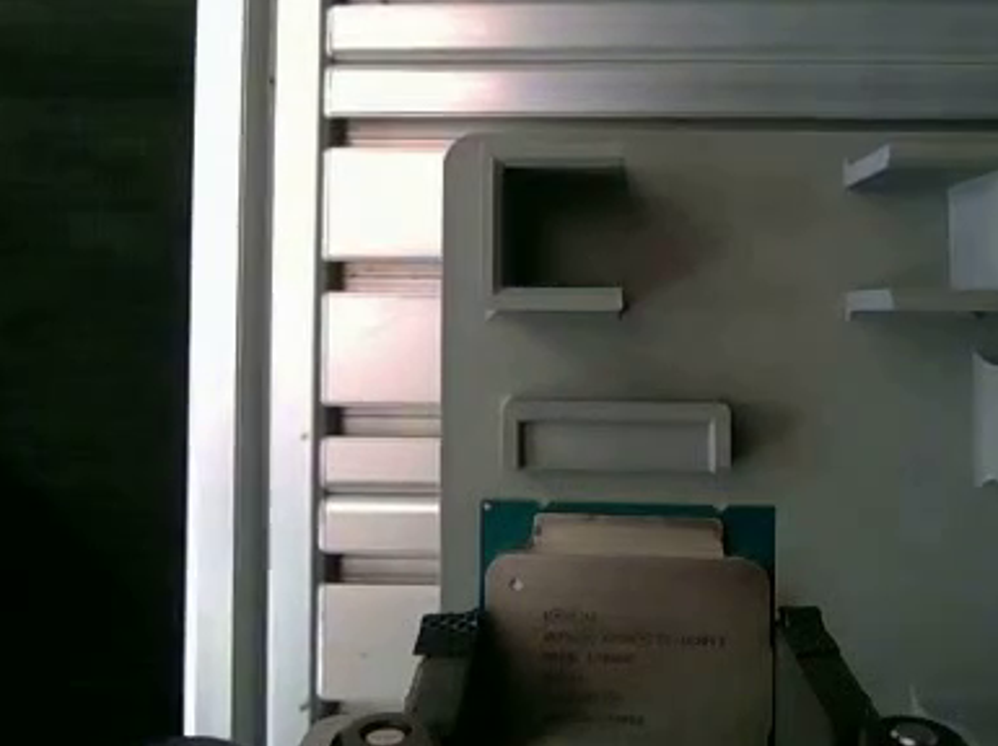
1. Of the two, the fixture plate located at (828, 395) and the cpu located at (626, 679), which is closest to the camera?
Looking at the fixture plate located at (828, 395) and the cpu located at (626, 679), the camera sits closer to the cpu.
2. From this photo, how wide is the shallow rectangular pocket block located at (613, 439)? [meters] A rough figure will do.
A gripper closing on the shallow rectangular pocket block located at (613, 439) needs an opening of about 0.02 m.
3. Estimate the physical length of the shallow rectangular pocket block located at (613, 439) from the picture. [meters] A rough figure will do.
End to end, the shallow rectangular pocket block located at (613, 439) spans about 0.06 m.
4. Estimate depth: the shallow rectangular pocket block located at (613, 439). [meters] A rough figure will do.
From the lens, the shallow rectangular pocket block located at (613, 439) is about 0.26 m away.
